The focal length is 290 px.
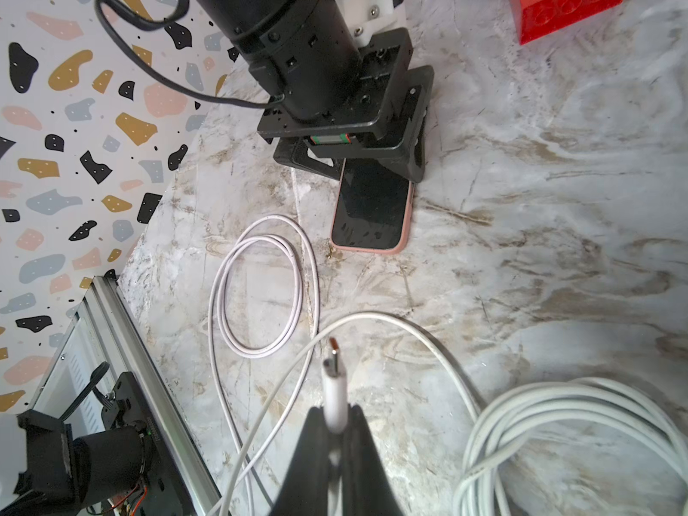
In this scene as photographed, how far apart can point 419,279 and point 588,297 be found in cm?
10.6

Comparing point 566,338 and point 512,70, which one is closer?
point 566,338

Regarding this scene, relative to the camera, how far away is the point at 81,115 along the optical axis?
15.78 inches

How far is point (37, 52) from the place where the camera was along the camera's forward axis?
348 millimetres

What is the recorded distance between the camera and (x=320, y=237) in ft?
0.946

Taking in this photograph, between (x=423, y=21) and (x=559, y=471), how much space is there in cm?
36.1

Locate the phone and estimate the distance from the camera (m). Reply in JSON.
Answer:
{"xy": [372, 210], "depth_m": 0.255}

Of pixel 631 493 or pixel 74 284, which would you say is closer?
pixel 631 493

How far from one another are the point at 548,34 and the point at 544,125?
7.5cm

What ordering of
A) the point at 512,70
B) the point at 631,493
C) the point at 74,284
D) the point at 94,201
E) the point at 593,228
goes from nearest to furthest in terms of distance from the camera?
1. the point at 631,493
2. the point at 593,228
3. the point at 512,70
4. the point at 94,201
5. the point at 74,284

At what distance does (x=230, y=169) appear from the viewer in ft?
1.264

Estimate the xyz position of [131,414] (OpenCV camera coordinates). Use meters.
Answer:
(-0.265, 0.182, 0.354)

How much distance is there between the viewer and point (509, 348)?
7.82 inches

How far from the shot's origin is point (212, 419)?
30.6cm

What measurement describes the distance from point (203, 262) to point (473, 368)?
0.327 meters

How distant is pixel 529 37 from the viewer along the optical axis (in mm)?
235

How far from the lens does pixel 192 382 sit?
1.092 feet

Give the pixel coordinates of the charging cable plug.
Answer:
[333, 379]

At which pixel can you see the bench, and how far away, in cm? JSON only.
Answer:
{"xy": [556, 250], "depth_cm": 19.8}

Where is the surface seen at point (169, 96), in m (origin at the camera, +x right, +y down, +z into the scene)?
(-0.287, -0.247, 0.465)
